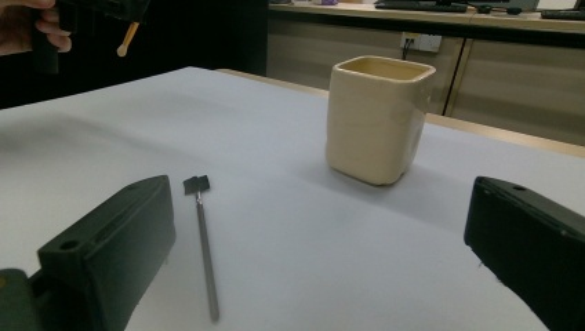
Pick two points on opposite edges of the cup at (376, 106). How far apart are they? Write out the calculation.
Real size ≈ 13.4 cm
Opposite edges: (361, 180), (386, 58)
Size in the image = √((386 - 361)² + (180 - 58)²) = 125 px
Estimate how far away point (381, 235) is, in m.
0.247
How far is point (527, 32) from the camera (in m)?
0.872
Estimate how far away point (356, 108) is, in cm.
27.3
